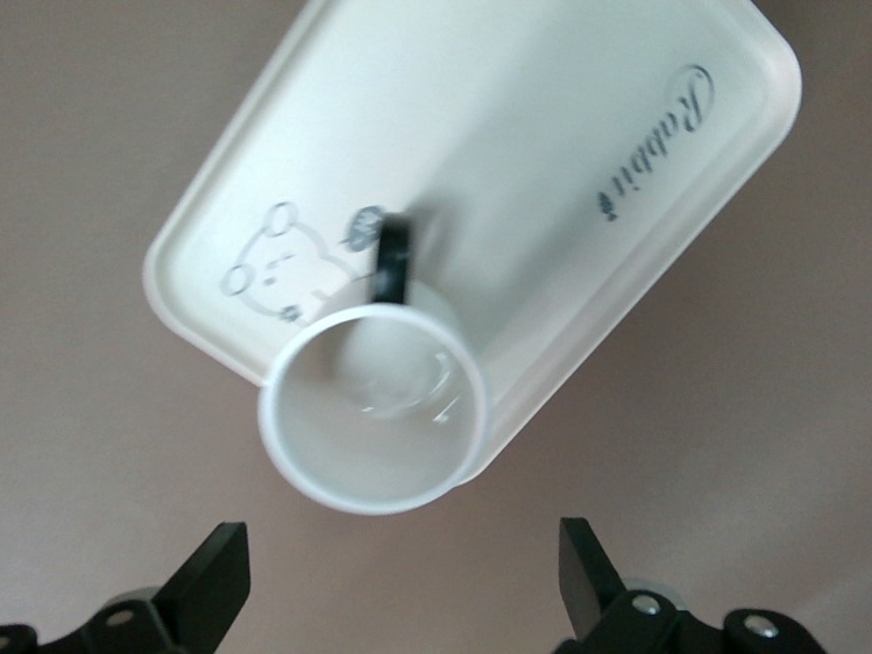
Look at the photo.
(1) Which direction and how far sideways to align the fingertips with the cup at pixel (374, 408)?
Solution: Left: 2.8 cm
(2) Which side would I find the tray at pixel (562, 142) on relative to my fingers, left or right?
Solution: Right
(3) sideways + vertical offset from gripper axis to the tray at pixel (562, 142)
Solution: Right: 7.4 cm, then up: 15.1 cm
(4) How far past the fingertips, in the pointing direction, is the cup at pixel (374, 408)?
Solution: 14.3 cm
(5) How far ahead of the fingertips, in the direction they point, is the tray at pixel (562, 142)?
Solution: 12.4 cm
